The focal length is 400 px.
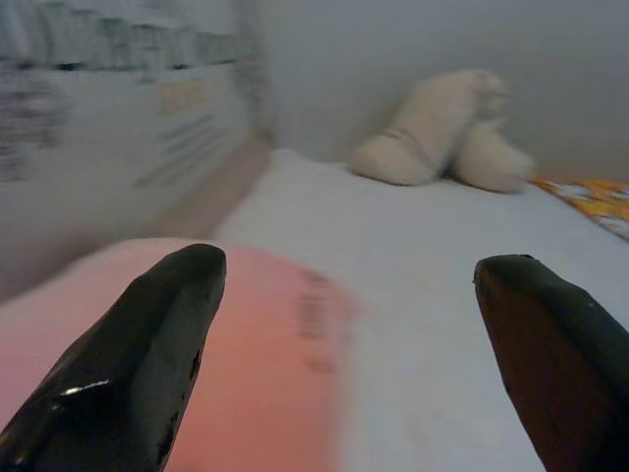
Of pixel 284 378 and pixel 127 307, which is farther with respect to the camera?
pixel 284 378

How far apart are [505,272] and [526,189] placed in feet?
3.548

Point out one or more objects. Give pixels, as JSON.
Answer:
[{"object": "pale plush toy", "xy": [442, 129]}]

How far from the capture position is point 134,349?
0.061m

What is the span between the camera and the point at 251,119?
3.236ft

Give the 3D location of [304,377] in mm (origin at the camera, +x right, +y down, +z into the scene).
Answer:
(-8, 84, 242)

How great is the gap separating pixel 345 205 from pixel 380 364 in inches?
18.67

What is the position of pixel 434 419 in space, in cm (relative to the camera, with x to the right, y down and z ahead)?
(10.2, 15.7, 34.8)

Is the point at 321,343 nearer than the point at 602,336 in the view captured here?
No

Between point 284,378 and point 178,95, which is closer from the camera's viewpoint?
point 284,378

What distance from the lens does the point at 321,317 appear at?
1.001ft

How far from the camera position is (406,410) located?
354mm

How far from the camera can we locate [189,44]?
638 millimetres

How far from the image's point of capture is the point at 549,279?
0.081 m

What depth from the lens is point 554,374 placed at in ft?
0.229

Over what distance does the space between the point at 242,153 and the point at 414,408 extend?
70.3cm

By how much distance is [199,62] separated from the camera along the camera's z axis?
26.74 inches

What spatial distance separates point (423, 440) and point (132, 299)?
0.321 metres
